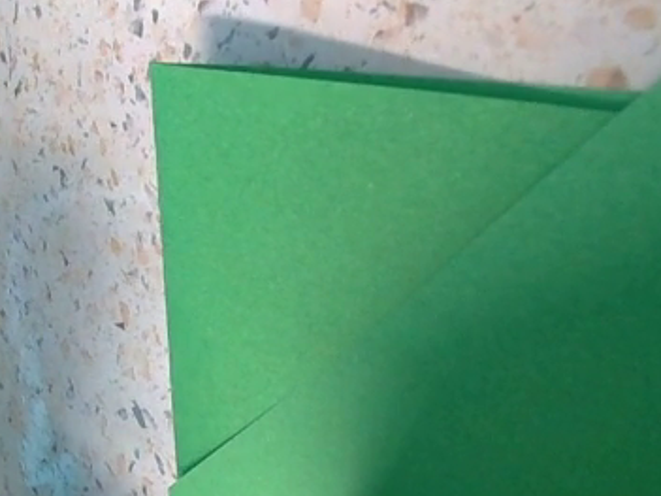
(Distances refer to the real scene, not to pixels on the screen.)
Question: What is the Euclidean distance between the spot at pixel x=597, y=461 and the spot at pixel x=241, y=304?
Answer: 4.9 cm

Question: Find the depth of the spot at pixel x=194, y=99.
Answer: 9.7 cm

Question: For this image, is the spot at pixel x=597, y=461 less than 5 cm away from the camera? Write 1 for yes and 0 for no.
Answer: 0

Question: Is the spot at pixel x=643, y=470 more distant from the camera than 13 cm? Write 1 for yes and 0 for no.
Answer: 0

